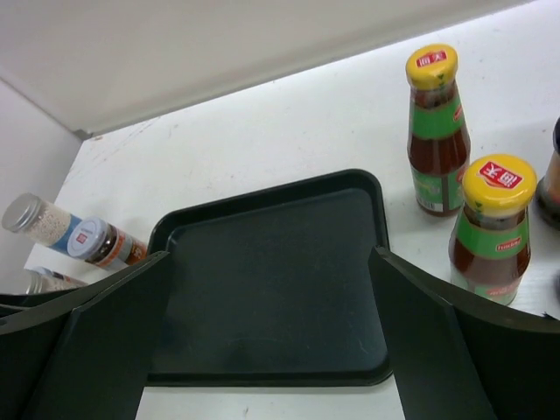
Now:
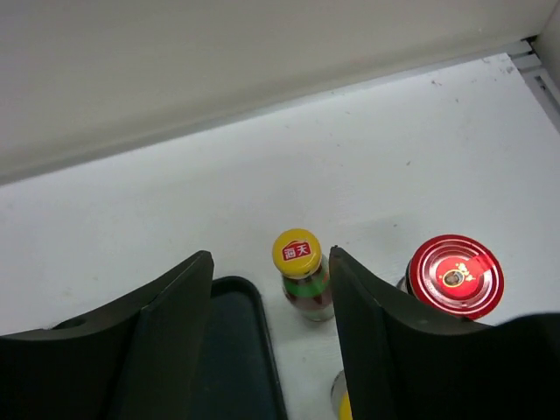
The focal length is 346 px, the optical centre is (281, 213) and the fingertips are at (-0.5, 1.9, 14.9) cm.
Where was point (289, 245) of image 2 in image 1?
[424, 55]
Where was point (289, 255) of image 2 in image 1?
[423, 62]
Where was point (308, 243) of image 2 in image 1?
[444, 52]
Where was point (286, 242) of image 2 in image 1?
[421, 54]
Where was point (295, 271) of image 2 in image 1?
[428, 77]
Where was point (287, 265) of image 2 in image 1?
[420, 72]
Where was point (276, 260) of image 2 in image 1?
[410, 69]
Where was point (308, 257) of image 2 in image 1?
[443, 62]
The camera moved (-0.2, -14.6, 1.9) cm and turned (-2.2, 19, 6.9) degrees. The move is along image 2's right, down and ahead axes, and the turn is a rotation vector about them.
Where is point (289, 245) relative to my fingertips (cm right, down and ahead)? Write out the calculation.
Same point in image 1: (424, 55)
Lens distortion: small
Corrected for the turn = (424, 55) rotated by (2.2, -19, -6.9) degrees = (284, 41)
Parallax in y = 41 - 245 = -204 px
Pixels from centre = 41 - 213 = -172 px
Depth = (focal length · move down - pixels from centre · move ahead) / parallax = (346 · (-14.6) - (-172) · 1.9) / (-204) = (-5051.6 - (-326.8)) / (-204) = -4724.8 / (-204) = 23.2 cm
Right of the camera = (x - centre x) · depth / focal length = (289 - 281) · 23.2 / 346 = 0.5 cm
Down from the camera = (y - centre y) · depth / focal length = (245 - 213) · 23.2 / 346 = 2.1 cm
Offset = (right, down, depth) - fingertips = (0.5, 2.1, 23.2) - (-0.5, 1.9, 14.9) = (1.0, 0.2, 8.3) cm
Between the fingers? no
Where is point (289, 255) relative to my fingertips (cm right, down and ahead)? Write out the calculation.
Same point in image 1: (423, 62)
Lens distortion: small
Corrected for the turn = (423, 62) rotated by (2.2, -19, -6.9) degrees = (284, 48)
Parallax in y = 48 - 255 = -207 px
Pixels from centre = 48 - 213 = -165 px
Depth = (focal length · move down - pixels from centre · move ahead) / parallax = (346 · (-14.6) - (-165) · 1.9) / (-207) = (-5051.6 - (-313.5)) / (-207) = -4738.1 / (-207) = 22.9 cm
Right of the camera = (x - centre x) · depth / focal length = (289 - 281) · 22.9 / 346 = 0.5 cm
Down from the camera = (y - centre y) · depth / focal length = (255 - 213) · 22.9 / 346 = 2.8 cm
Offset = (right, down, depth) - fingertips = (0.5, 2.8, 22.9) - (-0.5, 1.9, 14.9) = (1.0, 0.9, 8.0) cm
Between the fingers? no
